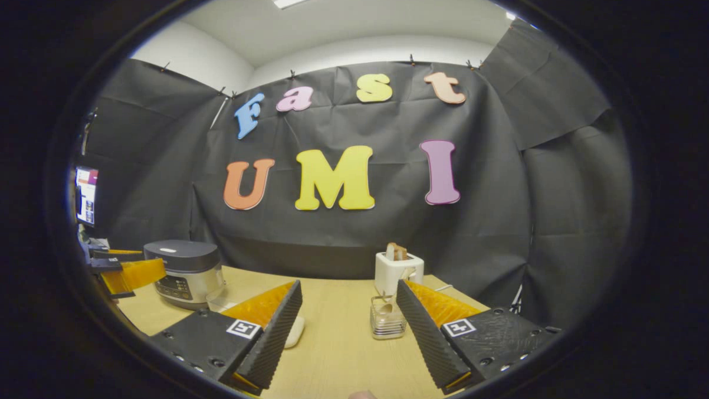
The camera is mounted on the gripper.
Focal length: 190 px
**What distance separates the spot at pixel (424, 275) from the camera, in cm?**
Around 77.0 cm

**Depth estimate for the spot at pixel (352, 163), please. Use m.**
Around 0.835 m

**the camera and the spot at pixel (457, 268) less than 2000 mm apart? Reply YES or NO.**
YES

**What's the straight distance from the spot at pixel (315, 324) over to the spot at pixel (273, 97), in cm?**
Around 139.0 cm

